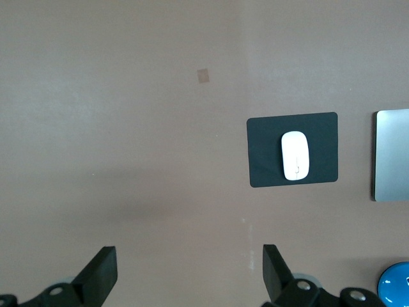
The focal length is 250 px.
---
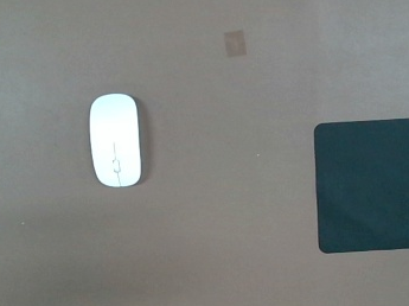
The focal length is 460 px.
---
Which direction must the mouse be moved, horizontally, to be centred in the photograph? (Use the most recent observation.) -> Right.
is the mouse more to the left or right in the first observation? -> Right.
